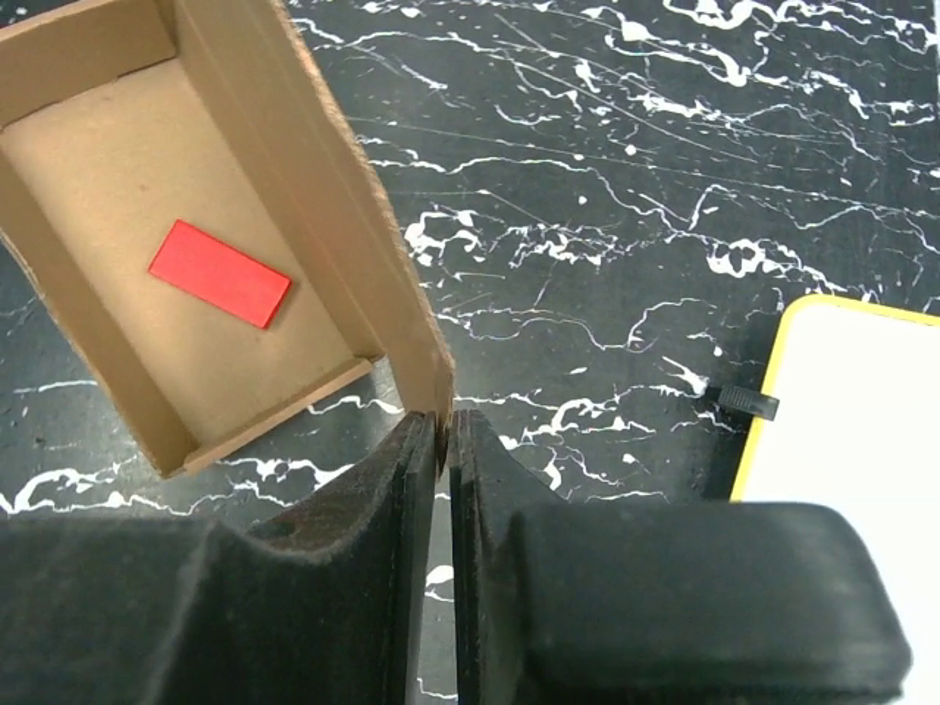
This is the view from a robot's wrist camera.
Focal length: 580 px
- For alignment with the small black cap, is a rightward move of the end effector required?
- Yes.
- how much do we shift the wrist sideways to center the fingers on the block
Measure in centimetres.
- Looks like 10.8 cm left.
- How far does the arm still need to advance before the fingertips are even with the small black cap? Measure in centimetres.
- About 10.1 cm along the axis.
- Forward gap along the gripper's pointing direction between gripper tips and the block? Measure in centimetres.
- Something like 12.4 cm.
